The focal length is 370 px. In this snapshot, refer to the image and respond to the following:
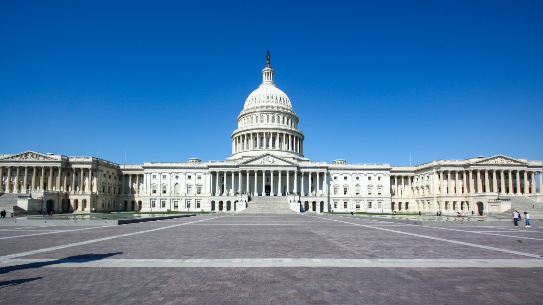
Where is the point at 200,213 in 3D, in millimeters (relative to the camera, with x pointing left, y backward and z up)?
(14944, -77438, -12966)

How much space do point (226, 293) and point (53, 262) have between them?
7.98 metres

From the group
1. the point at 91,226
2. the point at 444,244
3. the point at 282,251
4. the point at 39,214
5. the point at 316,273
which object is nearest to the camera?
the point at 316,273

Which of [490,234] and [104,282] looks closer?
[104,282]

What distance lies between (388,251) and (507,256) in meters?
4.71

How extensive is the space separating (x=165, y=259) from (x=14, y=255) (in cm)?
645

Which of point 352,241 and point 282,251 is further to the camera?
point 352,241

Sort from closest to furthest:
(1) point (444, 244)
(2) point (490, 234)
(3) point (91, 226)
(1) point (444, 244), (2) point (490, 234), (3) point (91, 226)

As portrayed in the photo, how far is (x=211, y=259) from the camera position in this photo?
1381 centimetres

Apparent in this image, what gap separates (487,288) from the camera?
959cm

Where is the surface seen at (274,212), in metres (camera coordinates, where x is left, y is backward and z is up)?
(-0.71, -77.31, -12.69)

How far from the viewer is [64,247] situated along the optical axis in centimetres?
1723

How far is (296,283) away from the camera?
1002 cm

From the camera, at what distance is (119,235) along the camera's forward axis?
23.1 meters

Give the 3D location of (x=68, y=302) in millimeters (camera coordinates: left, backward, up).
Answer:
(4540, -8195, -3350)

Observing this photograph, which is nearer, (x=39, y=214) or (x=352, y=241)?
(x=352, y=241)

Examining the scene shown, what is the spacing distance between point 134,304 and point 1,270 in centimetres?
674

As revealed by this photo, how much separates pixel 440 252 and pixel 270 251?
7.46 metres

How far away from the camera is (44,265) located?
41.5 feet

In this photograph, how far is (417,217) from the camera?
52.3 m

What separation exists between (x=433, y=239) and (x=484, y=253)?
19.8ft

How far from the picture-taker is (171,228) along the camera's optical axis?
30.2 metres

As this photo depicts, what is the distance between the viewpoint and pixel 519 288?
9.56 m
